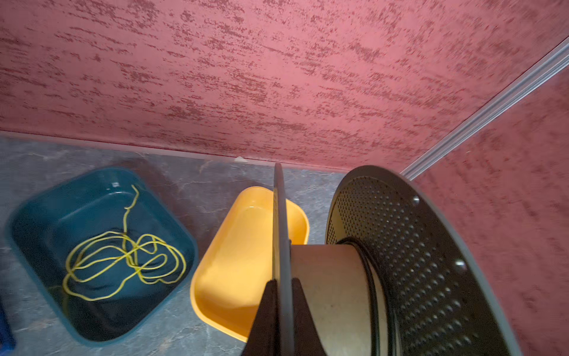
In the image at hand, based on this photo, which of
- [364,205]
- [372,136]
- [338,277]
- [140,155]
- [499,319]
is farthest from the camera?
[372,136]

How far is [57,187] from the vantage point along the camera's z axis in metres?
0.311

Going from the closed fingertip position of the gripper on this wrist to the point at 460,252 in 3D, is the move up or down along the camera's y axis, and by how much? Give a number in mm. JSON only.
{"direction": "up", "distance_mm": 26}

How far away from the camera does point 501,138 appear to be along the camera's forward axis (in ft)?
1.777

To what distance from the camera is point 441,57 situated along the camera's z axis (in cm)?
41.4

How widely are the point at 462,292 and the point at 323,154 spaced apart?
1.828 feet

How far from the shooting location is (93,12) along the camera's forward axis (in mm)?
282

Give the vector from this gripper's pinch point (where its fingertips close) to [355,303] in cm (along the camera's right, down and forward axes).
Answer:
(4.0, 1.2, 1.2)

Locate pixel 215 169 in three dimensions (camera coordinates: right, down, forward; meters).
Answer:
(-0.169, -0.017, 0.504)

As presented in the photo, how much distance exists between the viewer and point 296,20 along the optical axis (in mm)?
323

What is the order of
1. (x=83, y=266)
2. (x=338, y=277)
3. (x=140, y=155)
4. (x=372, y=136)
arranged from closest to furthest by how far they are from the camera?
(x=338, y=277), (x=83, y=266), (x=140, y=155), (x=372, y=136)

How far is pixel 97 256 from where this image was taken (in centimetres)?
32.7

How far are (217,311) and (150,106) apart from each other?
1.276 feet

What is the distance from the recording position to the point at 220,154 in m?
0.548

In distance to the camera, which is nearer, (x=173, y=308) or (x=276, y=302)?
(x=276, y=302)

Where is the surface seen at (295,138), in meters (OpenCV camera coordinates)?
(0.034, -0.096, 0.536)

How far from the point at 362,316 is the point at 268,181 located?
0.446 meters

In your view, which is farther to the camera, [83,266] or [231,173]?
[231,173]

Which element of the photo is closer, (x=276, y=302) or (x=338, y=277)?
(x=276, y=302)

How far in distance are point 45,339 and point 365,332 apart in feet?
1.376

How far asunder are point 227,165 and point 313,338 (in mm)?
490

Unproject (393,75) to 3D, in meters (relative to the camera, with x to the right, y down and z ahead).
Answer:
(0.239, -0.203, 0.429)

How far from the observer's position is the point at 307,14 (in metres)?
0.318

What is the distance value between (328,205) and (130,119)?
0.511 metres

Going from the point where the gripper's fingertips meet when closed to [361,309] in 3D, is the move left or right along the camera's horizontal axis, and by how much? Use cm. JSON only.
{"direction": "right", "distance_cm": 4.2}

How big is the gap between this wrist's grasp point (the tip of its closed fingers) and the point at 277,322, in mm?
22

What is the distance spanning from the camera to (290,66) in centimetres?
38.1
